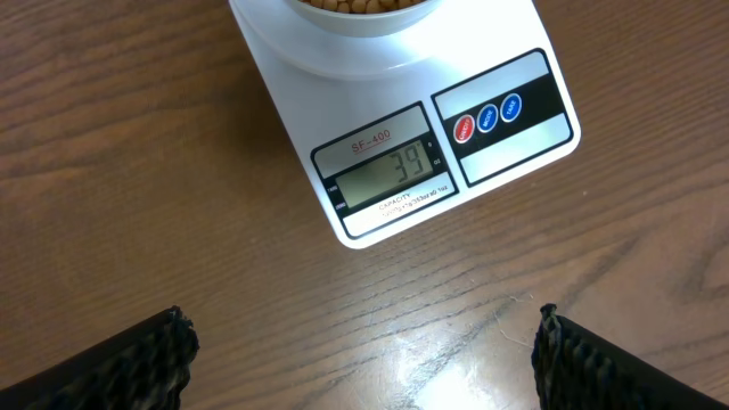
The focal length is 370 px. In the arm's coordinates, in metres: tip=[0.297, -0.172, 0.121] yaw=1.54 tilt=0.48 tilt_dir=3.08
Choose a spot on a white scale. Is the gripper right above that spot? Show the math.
White scale: at (426, 109)
Going straight down, the gripper lands at: (362, 266)
Error right in the picture ≈ 0.034 m
Error up in the picture ≈ 0.088 m
Picture right, in the arm's axes = (cos(yaw), sin(yaw)) = (cos(1.54), sin(1.54)) = (0.031, 1.000)
Picture up, in the arm's axes = (-sin(yaw), cos(yaw)) = (-1.000, 0.031)
Move = error right × picture right + error up × picture up = 0.034 × (0.031, 1.000) + 0.088 × (-1.000, 0.031) = (-0.087, 0.037) m
New position = tip + move = (0.297, -0.172) + (-0.087, 0.037) = (0.210, -0.135) m
Length of the move = √((-0.087)² + 0.037²) = 0.095 m
Lined up (within 0.02 m)? 0.095 ≥ 0.02, so no
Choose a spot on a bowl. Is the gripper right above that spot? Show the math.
Bowl: at (385, 23)
Going straight down, the gripper lands at: (362, 266)
Error right in the picture ≈ 0.009 m
Error up in the picture ≈ 0.109 m
Picture right, in the arm's axes = (cos(yaw), sin(yaw)) = (cos(1.54), sin(1.54)) = (0.031, 1.000)
Picture up, in the arm's axes = (-sin(yaw), cos(yaw)) = (-1.000, 0.031)
Move = error right × picture right + error up × picture up = 0.009 × (0.031, 1.000) + 0.109 × (-1.000, 0.031) = (-0.109, 0.012) m
New position = tip + move = (0.297, -0.172) + (-0.109, 0.012) = (0.188, -0.160) m
Length of the move = √((-0.109)² + 0.012²) = 0.110 m
Lined up (within 0.02 m)? 0.110 ≥ 0.02, so no
